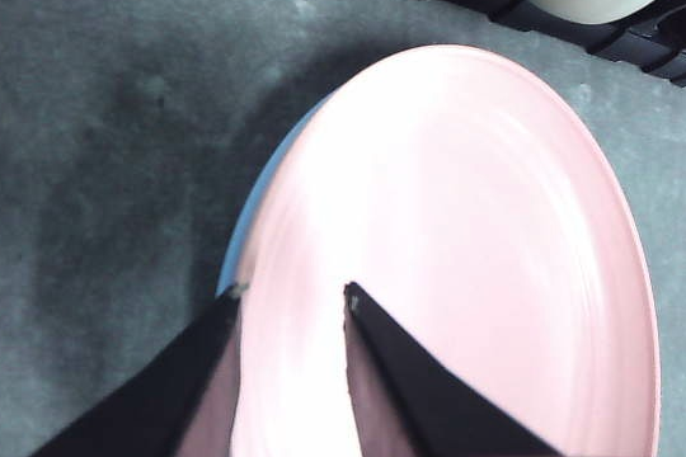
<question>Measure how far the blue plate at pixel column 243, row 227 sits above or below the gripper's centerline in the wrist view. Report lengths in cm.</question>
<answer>0.7cm up</answer>
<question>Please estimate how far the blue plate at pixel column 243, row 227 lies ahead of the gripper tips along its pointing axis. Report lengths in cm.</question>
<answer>2.2cm</answer>
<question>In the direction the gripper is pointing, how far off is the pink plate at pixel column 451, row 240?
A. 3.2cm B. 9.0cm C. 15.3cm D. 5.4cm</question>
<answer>B.</answer>
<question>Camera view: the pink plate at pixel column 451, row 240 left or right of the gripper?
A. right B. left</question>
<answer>A.</answer>
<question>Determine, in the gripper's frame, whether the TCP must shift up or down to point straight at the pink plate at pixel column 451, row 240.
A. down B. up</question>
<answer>A.</answer>
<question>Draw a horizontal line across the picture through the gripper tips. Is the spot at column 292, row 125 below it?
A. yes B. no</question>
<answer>B.</answer>
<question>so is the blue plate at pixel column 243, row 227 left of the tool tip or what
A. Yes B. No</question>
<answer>A.</answer>
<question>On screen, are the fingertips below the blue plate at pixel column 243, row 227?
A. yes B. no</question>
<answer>A.</answer>
